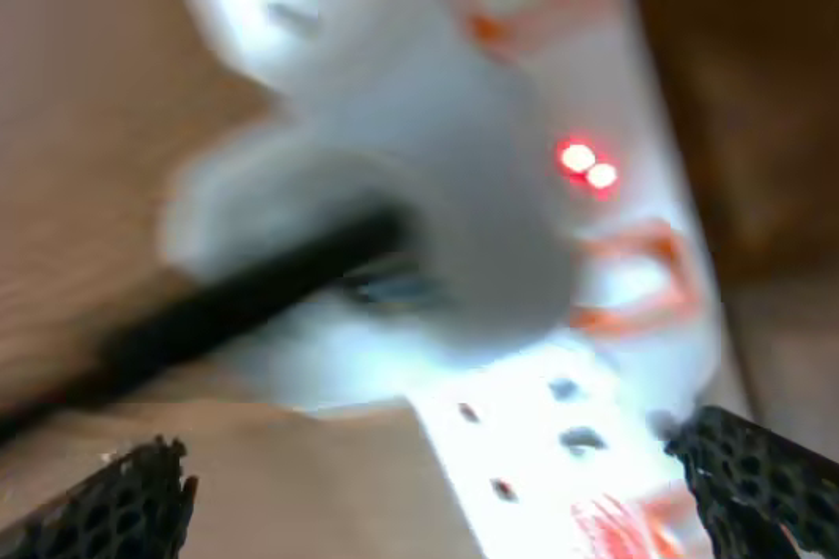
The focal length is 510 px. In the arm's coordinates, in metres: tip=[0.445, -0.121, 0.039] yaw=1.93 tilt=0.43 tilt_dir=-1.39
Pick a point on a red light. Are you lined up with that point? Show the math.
Red light: pixel (587, 164)
Where the gripper would land: (461, 396)
Offset right in the picture ≈ 0.022 m
Offset up in the picture ≈ 0.054 m
Picture right, in the arm's axes = (cos(yaw), sin(yaw)) = (cos(1.93), sin(1.93)) = (-0.352, 0.936)
Picture up, in the arm's axes = (-sin(yaw), cos(yaw)) = (-0.936, -0.352)
Move = offset right · picture right + offset up · picture up = 0.022 · (-0.352, 0.936) + 0.054 · (-0.936, -0.352) = (-0.058, 0.002) m
Goal = tip + move = (0.445, -0.121) + (-0.058, 0.002) = (0.387, -0.119) m
Distance to move = √((-0.058)² + 0.002²) = 0.058 m
Lined up (within 0.02 m)? 0.058 ≥ 0.02, so no
